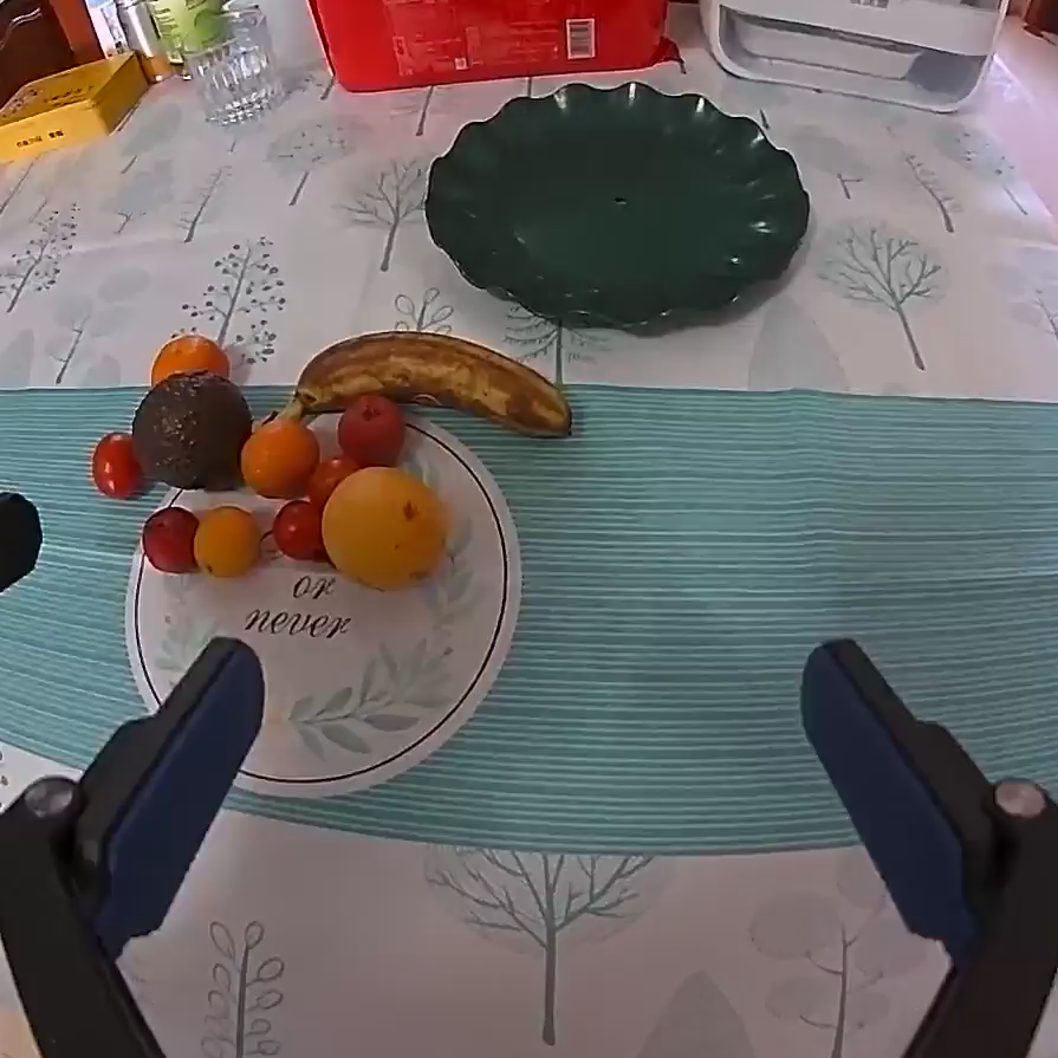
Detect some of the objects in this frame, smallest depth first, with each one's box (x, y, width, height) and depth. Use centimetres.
- yellow round fruit: [322, 467, 125, 123], 29.6 cm
- round white placemat: [125, 417, 395, 380], 30.2 cm
- yellow round fruit: [193, 506, 68, 72], 31.6 cm
- red tomato: [142, 506, 57, 67], 31.7 cm
- dark avocado: [131, 372, 121, 119], 32.2 cm
- red tomato: [272, 500, 52, 60], 32.3 cm
- small orange fruit: [240, 417, 80, 82], 33.0 cm
- red tomato: [338, 395, 67, 72], 34.4 cm
- red tomato: [91, 433, 56, 66], 34.5 cm
- brown spotted banana: [283, 331, 288, 105], 35.1 cm
- small orange fruit: [150, 333, 81, 54], 37.0 cm
- dark green scalloped plate: [426, 83, 384, 246], 44.6 cm

